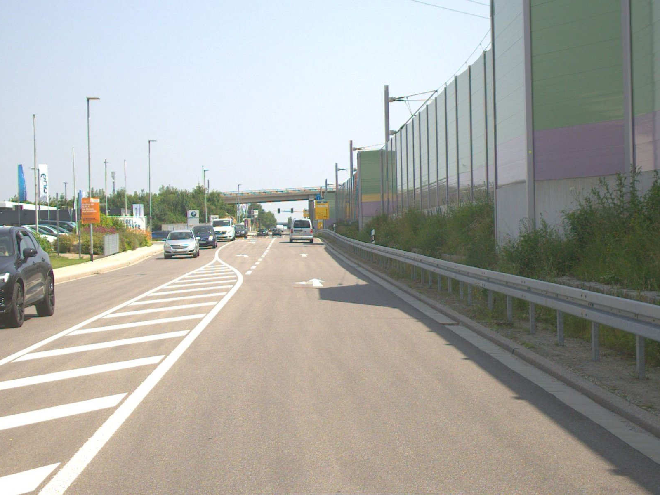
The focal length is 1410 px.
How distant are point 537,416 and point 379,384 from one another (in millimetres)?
2604

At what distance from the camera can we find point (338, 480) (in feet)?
27.9

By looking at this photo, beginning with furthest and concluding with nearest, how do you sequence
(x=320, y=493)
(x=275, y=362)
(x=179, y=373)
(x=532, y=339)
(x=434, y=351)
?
(x=532, y=339), (x=434, y=351), (x=275, y=362), (x=179, y=373), (x=320, y=493)

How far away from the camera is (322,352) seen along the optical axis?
16.9 metres

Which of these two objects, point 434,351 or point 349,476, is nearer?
point 349,476

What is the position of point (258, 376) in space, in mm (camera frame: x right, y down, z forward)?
(-713, 1286, 14169)

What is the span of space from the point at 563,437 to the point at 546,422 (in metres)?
0.71

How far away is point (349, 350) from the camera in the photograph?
17068 mm

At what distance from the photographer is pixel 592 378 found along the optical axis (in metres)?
13.6

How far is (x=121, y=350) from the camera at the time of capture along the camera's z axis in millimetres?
17449

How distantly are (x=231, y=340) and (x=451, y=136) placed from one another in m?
41.6

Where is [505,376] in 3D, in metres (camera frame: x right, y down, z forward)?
(1.80, 1.31, 14.42)

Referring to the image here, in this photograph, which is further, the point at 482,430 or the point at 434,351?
the point at 434,351

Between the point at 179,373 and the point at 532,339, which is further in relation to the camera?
the point at 532,339

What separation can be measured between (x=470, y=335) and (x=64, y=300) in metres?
9.41

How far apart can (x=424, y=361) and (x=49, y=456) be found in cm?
727

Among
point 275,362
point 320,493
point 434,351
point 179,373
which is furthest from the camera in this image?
point 434,351

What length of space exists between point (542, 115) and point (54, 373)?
1611 cm

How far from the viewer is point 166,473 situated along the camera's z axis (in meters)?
8.67

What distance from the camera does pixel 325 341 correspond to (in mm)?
18489

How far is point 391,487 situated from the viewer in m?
8.27

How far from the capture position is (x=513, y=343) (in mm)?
17931

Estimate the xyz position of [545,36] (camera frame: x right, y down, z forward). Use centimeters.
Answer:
(436, -424, 2863)
